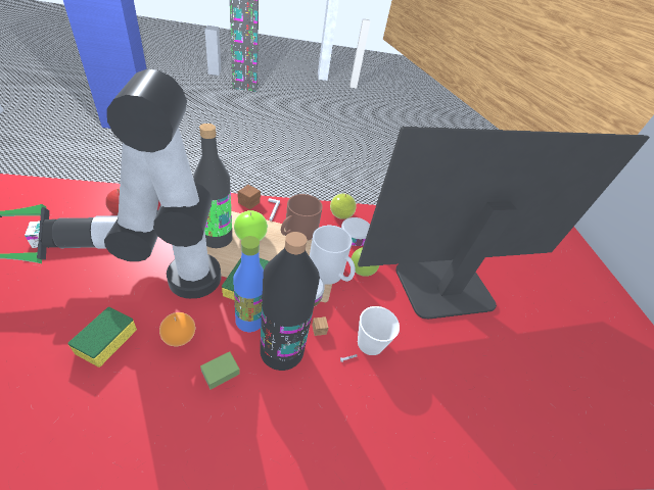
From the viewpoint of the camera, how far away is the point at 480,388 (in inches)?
28.57

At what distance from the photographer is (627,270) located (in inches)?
39.44

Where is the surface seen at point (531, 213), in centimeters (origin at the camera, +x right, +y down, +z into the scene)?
(43.5, -6.6, 76.3)

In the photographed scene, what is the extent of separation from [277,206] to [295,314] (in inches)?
20.40

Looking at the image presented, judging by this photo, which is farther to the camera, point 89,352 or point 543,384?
point 543,384

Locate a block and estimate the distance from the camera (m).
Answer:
[320,326], 0.741 m

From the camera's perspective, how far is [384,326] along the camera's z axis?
2.465ft

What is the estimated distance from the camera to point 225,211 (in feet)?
2.690

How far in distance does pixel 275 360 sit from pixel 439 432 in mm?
326

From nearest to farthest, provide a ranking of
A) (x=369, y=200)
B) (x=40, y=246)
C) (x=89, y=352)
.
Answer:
(x=89, y=352) → (x=40, y=246) → (x=369, y=200)

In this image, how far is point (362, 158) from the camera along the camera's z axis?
9.129ft

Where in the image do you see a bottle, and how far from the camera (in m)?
(287, 303), 0.537 m

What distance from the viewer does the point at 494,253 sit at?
33.06 inches

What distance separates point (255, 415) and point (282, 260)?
301mm

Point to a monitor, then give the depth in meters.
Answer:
[475, 201], 0.695 meters

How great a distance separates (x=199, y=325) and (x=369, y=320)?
348 mm

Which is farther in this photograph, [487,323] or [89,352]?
[487,323]

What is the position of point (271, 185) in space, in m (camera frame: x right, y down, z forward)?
(-0.367, -0.394, 2.367)

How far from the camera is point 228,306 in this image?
772mm

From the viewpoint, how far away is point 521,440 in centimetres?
66.4
